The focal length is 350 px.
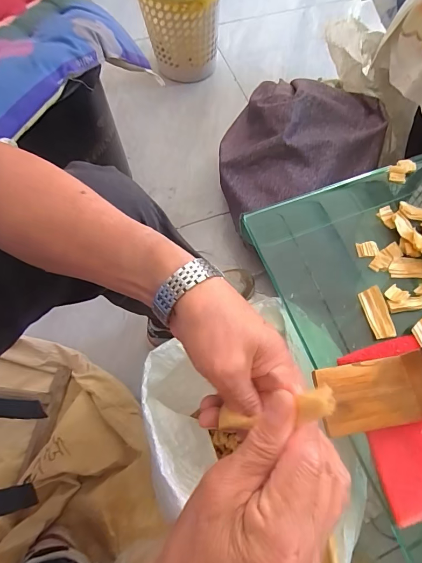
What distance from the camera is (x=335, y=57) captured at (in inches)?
33.52

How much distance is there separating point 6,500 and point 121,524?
0.716 feet

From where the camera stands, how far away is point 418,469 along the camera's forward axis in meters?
0.30

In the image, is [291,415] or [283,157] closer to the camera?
[291,415]

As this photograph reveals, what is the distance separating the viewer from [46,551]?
59.9cm

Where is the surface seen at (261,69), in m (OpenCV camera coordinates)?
(0.183, -0.750, 1.191)

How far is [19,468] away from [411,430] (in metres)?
0.71

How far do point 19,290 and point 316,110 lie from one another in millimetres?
643

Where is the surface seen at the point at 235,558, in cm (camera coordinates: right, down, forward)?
(1.3, 13.3, 17.2)

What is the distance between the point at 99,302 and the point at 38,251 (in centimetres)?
57.3

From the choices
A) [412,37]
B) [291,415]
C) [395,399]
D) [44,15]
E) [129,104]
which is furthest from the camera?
[129,104]

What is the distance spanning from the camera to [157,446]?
16.38 inches

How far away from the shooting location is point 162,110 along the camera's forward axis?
42.99 inches

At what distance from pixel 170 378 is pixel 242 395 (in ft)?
1.02

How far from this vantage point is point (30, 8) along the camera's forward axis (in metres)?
0.62

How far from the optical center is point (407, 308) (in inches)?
14.16

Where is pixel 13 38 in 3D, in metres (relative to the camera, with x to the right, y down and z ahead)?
(-0.308, -0.384, 0.574)

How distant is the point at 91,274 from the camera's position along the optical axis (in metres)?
0.30

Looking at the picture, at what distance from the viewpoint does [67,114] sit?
2.318 feet

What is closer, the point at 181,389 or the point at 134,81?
the point at 181,389

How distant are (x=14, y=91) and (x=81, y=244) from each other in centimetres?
36.6

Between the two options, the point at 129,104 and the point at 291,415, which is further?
the point at 129,104

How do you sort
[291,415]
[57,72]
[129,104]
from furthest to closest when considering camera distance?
[129,104] → [57,72] → [291,415]
